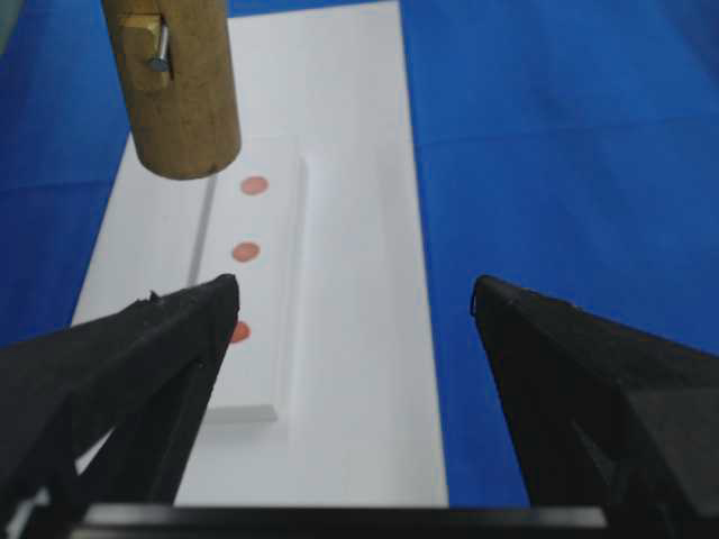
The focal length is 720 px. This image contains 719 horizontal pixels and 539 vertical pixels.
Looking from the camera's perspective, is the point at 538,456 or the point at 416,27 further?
the point at 416,27

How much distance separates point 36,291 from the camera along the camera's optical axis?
1.589ft

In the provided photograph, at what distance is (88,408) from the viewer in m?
0.095

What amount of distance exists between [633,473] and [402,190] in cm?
42.4

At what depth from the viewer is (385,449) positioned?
38.0 centimetres

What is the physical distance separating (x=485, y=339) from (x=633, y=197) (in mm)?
370

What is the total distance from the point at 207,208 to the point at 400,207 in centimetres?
13.9

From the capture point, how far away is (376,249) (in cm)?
47.2

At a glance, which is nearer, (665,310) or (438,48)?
(665,310)

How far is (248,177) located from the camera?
50.6 centimetres

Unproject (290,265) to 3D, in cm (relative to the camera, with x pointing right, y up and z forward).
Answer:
(-3.6, 0.1, 45.5)

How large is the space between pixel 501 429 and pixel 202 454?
16.2cm

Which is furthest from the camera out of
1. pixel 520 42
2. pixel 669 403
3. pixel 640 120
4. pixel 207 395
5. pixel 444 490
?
pixel 520 42

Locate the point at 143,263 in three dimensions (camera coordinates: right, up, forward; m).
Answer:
(-0.138, 0.002, 0.487)

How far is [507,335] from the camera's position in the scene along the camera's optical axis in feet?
0.458

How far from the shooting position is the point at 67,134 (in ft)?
1.950

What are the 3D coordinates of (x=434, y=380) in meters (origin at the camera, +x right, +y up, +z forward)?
(0.049, -0.064, 0.404)

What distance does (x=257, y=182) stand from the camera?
50.1cm

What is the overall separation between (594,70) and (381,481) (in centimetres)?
38.6

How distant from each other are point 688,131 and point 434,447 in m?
0.314

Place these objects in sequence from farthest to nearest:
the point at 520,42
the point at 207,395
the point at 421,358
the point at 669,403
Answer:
1. the point at 520,42
2. the point at 421,358
3. the point at 207,395
4. the point at 669,403

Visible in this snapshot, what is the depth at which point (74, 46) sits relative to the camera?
68.3cm
